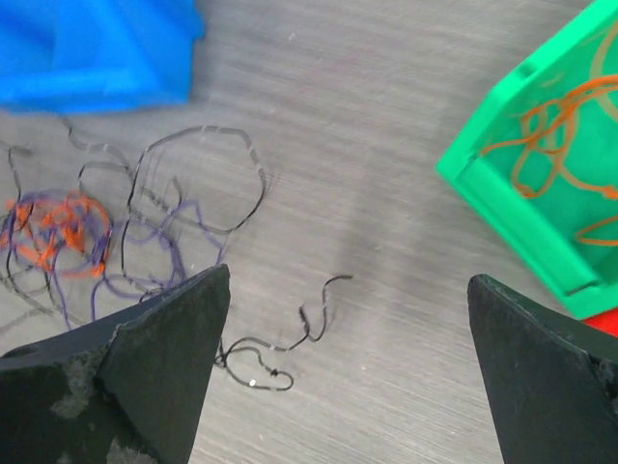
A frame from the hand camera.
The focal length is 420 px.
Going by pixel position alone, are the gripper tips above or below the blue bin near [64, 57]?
Below.
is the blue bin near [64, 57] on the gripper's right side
No.
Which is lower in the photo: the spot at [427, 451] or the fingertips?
The spot at [427, 451].
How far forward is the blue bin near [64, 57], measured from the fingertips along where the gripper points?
9.7 in.
